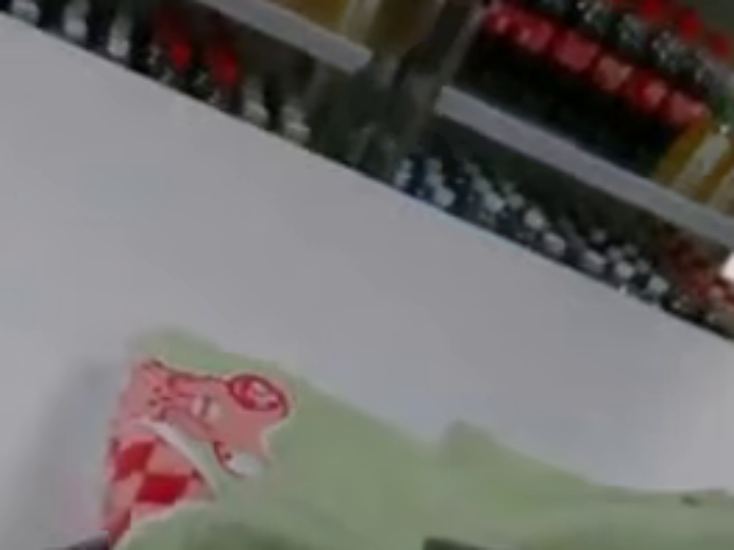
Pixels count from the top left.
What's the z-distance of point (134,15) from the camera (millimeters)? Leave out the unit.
1456
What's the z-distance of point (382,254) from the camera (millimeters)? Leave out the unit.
489
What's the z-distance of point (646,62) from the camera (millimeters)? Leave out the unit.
1501
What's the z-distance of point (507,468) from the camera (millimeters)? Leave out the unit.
349
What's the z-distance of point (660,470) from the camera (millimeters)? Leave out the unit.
444
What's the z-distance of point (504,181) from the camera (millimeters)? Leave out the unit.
1667
